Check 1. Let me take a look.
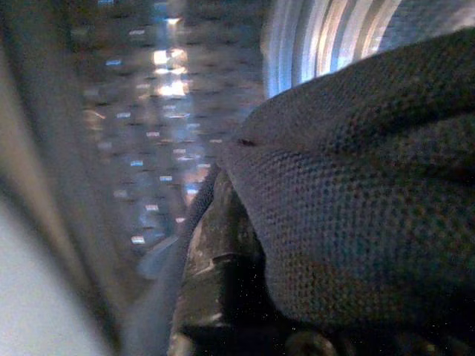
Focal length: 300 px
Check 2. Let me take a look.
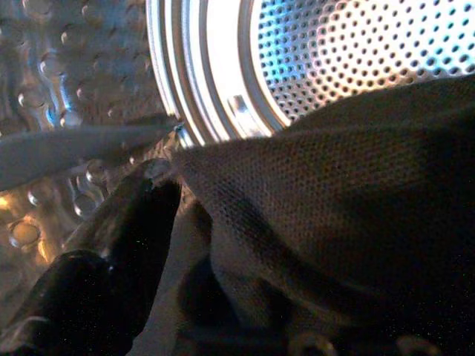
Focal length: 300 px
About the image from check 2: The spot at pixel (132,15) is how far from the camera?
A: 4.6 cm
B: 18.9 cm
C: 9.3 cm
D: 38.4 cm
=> D
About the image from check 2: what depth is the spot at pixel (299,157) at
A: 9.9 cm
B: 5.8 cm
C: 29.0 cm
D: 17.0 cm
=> B
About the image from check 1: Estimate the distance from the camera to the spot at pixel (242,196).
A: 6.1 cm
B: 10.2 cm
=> A
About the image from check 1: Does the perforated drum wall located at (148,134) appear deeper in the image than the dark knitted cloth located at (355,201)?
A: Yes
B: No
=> A
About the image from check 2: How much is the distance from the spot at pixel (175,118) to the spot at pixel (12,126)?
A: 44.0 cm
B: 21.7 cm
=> B
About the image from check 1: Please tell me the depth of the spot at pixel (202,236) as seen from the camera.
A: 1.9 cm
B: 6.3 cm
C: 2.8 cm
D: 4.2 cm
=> B
